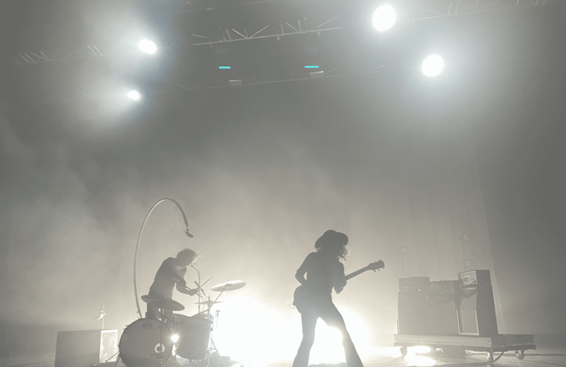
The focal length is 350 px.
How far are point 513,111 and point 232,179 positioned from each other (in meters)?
5.82

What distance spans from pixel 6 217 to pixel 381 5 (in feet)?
26.1

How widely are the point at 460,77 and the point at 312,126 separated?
3224mm

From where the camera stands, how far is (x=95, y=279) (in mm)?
7465

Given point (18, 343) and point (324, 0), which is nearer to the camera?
point (324, 0)

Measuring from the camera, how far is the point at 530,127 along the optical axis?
21.5 feet

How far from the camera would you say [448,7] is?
5.60 metres

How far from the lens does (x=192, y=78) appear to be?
748 cm

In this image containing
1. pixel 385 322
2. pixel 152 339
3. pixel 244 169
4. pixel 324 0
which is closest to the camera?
pixel 152 339

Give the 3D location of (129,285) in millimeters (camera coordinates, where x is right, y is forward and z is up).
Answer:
(-3285, 7582, -2189)

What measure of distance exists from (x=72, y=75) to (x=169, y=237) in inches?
152

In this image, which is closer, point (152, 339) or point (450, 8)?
point (152, 339)

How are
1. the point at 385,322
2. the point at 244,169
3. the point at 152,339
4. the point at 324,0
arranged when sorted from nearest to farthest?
the point at 152,339 < the point at 324,0 < the point at 385,322 < the point at 244,169

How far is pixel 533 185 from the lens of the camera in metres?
6.37

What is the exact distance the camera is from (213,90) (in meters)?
8.61

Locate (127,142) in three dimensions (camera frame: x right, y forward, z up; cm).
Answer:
(-370, 840, 97)

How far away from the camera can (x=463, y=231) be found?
22.1 feet

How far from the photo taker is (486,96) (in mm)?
7066

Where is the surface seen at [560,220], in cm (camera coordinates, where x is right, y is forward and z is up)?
(476, 606, -64)

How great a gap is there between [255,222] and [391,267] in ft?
9.62

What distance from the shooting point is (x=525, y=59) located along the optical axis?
6.75 meters

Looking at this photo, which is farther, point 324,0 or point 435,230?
point 435,230

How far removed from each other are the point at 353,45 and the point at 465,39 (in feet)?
6.68
